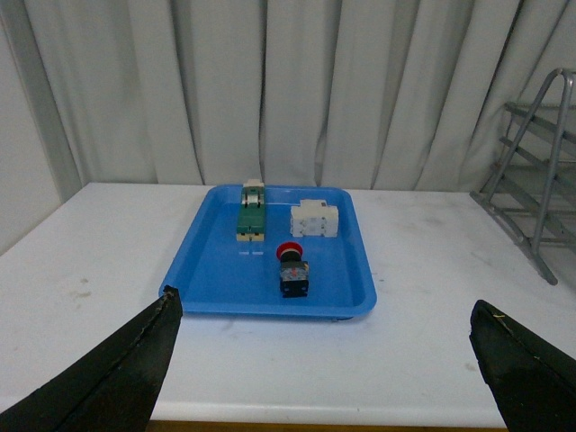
Along the approach axis only, how far from the fingertips to the blue tray at (x=216, y=287)? 0.297 metres.
How far forward must the end effector still travel before its fingertips draw even with the button at (x=292, y=269)? 0.295 metres.
The blue tray at (x=216, y=287), left or right of the fingertips, and how much? Left by 0.104 metres.
